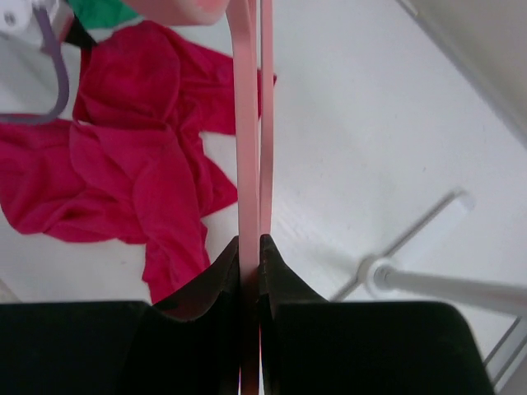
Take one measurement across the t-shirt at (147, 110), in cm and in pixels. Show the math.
Actual size: about 29.6 cm
Edge pixels: (79, 242), (185, 40)
Apparent size = sqrt((185 - 79)^2 + (242 - 40)^2) = 228 px
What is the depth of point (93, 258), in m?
0.404
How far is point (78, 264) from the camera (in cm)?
40.1
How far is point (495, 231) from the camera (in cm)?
50.9
